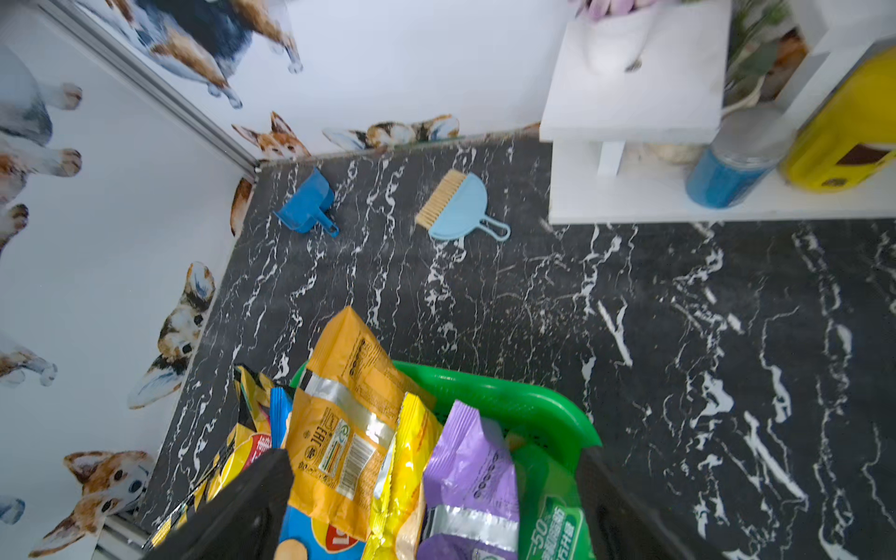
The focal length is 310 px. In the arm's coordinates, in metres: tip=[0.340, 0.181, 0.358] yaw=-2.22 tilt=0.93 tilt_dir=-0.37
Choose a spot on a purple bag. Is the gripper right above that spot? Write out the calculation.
Purple bag: at (471, 526)
Going straight down, the gripper lands at: (525, 443)
Gap right in the image ≈ -0.029 m
Gap up in the image ≈ -0.047 m
Image right, in the arm's axes = (cos(yaw), sin(yaw)) = (cos(-2.22), sin(-2.22)) = (-0.605, -0.797)
Image up, in the arm's axes = (-sin(yaw), cos(yaw)) = (0.797, -0.605)
Move = gap right × image right + gap up × image up = -0.029 × (-0.605, -0.797) + (-0.047) × (0.797, -0.605) = (-0.020, 0.052) m
Target = tip + move = (0.340, 0.181) + (-0.020, 0.052) = (0.320, 0.233) m
Distance to move = √((-0.020)² + 0.052²) = 0.056 m
Lined up (within 0.02 m)? 0.056 ≥ 0.02, so no
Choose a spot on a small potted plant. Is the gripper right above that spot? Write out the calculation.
Small potted plant: at (620, 20)
Going straight down, the gripper lands at: (525, 443)
Gap right in the image ≈ 0.127 m
Gap up in the image ≈ 0.309 m
Image right, in the arm's axes = (cos(yaw), sin(yaw)) = (cos(-2.22), sin(-2.22)) = (-0.605, -0.797)
Image up, in the arm's axes = (-sin(yaw), cos(yaw)) = (0.797, -0.605)
Move = gap right × image right + gap up × image up = 0.127 × (-0.605, -0.797) + 0.309 × (0.797, -0.605) = (0.169, -0.288) m
Target = tip + move = (0.340, 0.181) + (0.169, -0.288) = (0.509, -0.107) m
Distance to move = √(0.169² + (-0.288)²) = 0.334 m
Lined up (within 0.02 m)? 0.334 ≥ 0.02, so no
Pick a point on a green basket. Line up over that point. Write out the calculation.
Green basket: at (530, 407)
Going straight down, the gripper lands at: (525, 443)
Gap right in the image ≈ 0.012 m
Gap up in the image ≈ 0.033 m
Image right, in the arm's axes = (cos(yaw), sin(yaw)) = (cos(-2.22), sin(-2.22)) = (-0.605, -0.797)
Image up, in the arm's axes = (-sin(yaw), cos(yaw)) = (0.797, -0.605)
Move = gap right × image right + gap up × image up = 0.012 × (-0.605, -0.797) + 0.033 × (0.797, -0.605) = (0.019, -0.030) m
Target = tip + move = (0.340, 0.181) + (0.019, -0.030) = (0.359, 0.151) m
Distance to move = √(0.019² + (-0.030)²) = 0.036 m
Lined up already (within 0.02 m)? 0.036 ≥ 0.02, so no
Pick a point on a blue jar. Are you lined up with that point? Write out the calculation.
Blue jar: at (748, 148)
Going straight down, the gripper lands at: (525, 443)
Gap right in the image ≈ 0.251 m
Gap up in the image ≈ 0.258 m
Image right, in the arm's axes = (cos(yaw), sin(yaw)) = (cos(-2.22), sin(-2.22)) = (-0.605, -0.797)
Image up, in the arm's axes = (-sin(yaw), cos(yaw)) = (0.797, -0.605)
Move = gap right × image right + gap up × image up = 0.251 × (-0.605, -0.797) + 0.258 × (0.797, -0.605) = (0.054, -0.356) m
Target = tip + move = (0.340, 0.181) + (0.054, -0.356) = (0.394, -0.175) m
Distance to move = √(0.054² + (-0.356)²) = 0.360 m
Lined up (within 0.02 m)? 0.360 ≥ 0.02, so no
